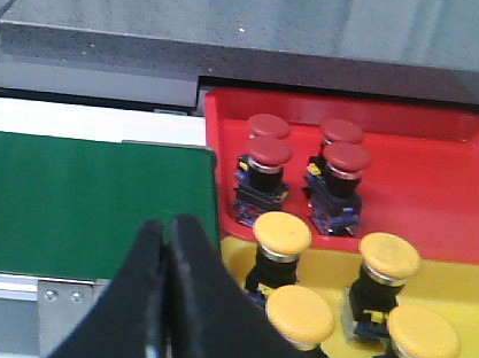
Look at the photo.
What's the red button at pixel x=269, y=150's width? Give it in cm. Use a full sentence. The red button at pixel x=269, y=150 has a width of 3.6 centimeters.
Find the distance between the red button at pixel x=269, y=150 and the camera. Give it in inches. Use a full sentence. Seen from the camera, the red button at pixel x=269, y=150 lies at a depth of 17.9 inches.
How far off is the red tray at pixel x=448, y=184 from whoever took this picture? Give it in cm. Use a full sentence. The red tray at pixel x=448, y=184 is at a depth of 56.8 centimeters.
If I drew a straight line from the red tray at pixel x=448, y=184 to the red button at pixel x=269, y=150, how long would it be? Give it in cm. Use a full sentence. The real-world distance between the red tray at pixel x=448, y=184 and the red button at pixel x=269, y=150 is approximately 23.2 centimeters.
